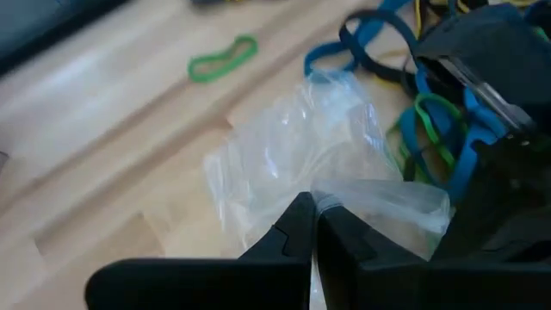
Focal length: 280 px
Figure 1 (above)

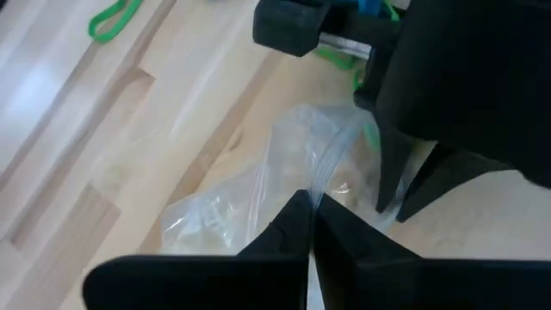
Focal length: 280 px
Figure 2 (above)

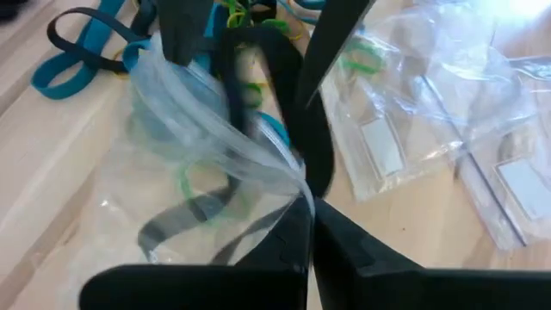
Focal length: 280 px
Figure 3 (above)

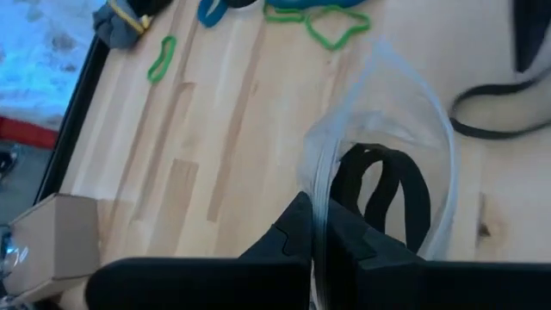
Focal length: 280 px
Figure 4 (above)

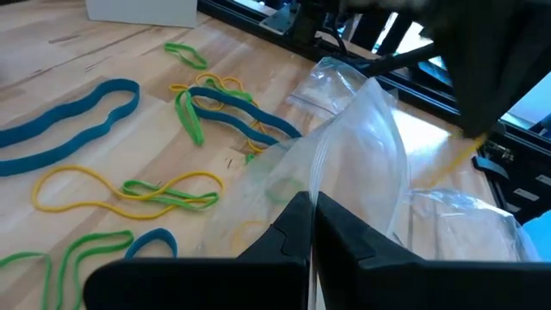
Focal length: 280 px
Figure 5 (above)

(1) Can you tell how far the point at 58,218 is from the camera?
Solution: roughly 20.8 cm
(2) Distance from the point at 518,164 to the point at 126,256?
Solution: roughly 63.6 cm
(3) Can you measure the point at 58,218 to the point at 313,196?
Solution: roughly 21.2 cm
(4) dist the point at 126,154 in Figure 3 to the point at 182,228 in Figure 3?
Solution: roughly 8.2 cm
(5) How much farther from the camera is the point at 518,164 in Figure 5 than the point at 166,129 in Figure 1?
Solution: 25.7 cm
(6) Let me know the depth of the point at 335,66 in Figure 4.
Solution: roughly 27.2 cm
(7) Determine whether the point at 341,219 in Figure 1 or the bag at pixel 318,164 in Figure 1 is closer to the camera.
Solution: the point at 341,219 in Figure 1
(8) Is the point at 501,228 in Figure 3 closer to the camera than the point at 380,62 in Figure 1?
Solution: yep
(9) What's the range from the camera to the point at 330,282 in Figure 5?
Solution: roughly 7.7 cm
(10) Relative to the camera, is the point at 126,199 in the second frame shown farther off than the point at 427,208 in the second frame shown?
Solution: yep
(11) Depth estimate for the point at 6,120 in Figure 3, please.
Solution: roughly 24.4 cm
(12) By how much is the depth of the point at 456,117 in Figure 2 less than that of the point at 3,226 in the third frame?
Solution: 15.0 cm
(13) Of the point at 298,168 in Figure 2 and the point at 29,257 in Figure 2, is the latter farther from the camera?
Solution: yep
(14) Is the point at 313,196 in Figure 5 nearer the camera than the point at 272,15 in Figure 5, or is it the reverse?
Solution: the point at 313,196 in Figure 5
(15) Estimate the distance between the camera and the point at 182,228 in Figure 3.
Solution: roughly 21.2 cm
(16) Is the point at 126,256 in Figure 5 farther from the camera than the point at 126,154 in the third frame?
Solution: nope
